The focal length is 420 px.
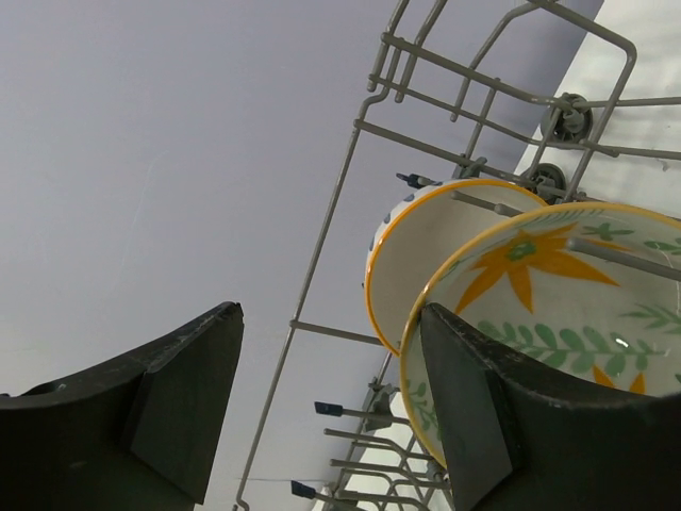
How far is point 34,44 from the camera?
1.000 feet

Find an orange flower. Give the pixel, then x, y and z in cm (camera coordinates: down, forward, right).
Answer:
(519, 253), at (-0.3, 17.0, 7.2)

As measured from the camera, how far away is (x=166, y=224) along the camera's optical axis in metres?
0.377

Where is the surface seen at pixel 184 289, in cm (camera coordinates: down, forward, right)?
(2.7, 41.1, -15.7)

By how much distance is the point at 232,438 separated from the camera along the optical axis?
0.535 m

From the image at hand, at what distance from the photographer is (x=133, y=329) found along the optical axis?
42.9cm

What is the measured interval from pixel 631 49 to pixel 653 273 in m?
0.145

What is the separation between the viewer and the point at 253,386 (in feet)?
1.608

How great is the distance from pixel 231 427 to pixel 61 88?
40.8 centimetres

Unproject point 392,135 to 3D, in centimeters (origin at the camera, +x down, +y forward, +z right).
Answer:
(-8.2, 27.0, 3.2)

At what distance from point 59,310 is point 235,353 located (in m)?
0.361

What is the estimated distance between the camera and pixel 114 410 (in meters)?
0.069

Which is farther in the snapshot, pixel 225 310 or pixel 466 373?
pixel 225 310

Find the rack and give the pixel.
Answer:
[333,202]

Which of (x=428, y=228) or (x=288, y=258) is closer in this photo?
(x=428, y=228)

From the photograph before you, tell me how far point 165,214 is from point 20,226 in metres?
0.128

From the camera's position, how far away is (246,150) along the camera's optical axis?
1.157 ft

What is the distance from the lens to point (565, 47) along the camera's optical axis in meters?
0.335

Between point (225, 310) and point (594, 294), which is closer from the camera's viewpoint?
point (225, 310)
